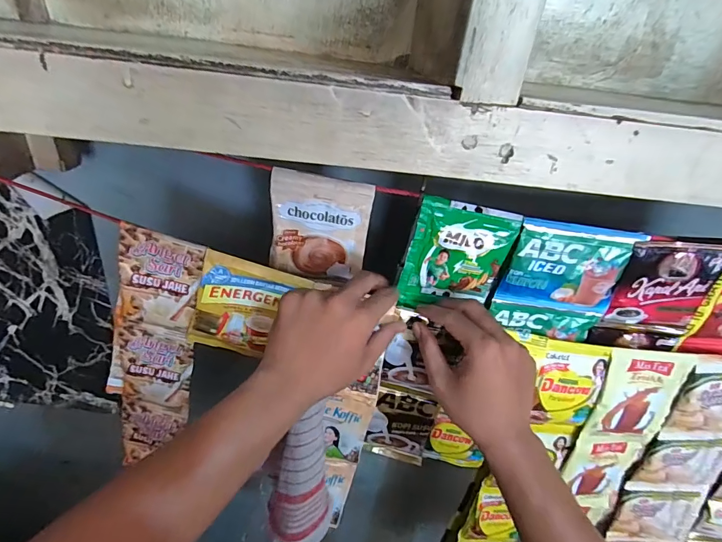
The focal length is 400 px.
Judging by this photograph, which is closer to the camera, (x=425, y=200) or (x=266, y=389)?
(x=266, y=389)

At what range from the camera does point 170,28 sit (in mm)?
394

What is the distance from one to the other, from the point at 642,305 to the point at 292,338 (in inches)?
13.69

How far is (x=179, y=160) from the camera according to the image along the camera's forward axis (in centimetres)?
49.5

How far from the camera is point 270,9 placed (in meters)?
0.39

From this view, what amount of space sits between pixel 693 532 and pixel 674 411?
261 mm

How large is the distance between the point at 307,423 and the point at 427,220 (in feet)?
0.72

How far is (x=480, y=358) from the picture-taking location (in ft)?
1.10

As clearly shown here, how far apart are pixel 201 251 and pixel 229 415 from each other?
0.16 metres

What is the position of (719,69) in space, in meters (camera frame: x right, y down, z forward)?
(0.363, -0.203, 0.409)

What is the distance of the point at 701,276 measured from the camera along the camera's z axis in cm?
38.0

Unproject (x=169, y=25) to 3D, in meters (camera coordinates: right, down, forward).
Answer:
(-0.186, -0.239, 0.393)

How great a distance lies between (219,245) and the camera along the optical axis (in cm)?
56.9

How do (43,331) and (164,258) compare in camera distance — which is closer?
(164,258)

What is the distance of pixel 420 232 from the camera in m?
0.38

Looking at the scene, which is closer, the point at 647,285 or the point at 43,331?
the point at 647,285

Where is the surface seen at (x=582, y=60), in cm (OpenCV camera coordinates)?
(22.2, -21.2, 40.5)

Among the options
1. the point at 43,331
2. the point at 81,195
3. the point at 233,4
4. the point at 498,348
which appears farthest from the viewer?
the point at 43,331

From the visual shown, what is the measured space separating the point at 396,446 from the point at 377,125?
0.41 meters

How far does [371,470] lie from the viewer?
3.083ft

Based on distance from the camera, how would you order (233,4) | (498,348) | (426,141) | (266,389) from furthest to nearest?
(233,4), (498,348), (266,389), (426,141)

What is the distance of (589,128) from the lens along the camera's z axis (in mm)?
200

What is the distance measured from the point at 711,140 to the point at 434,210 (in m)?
0.20
